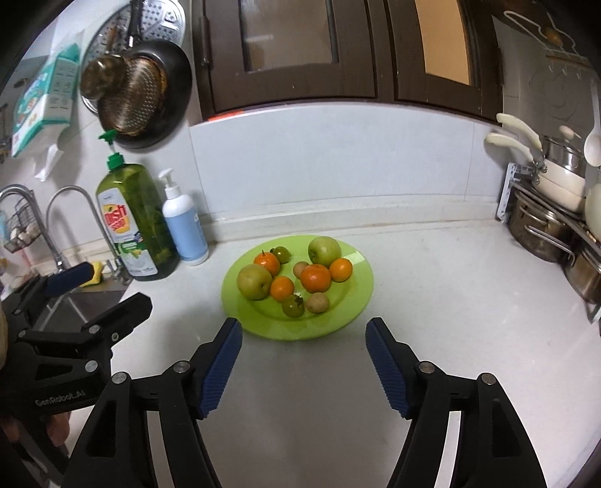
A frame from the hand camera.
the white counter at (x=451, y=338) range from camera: 0.239m
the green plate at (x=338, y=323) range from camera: 0.263m
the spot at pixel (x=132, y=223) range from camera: 0.311m
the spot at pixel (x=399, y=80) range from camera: 0.353m
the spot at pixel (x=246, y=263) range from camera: 0.375m
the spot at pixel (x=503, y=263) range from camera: 0.332m
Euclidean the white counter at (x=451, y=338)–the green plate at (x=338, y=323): 0.151m
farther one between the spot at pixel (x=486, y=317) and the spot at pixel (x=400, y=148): The spot at pixel (x=400, y=148)
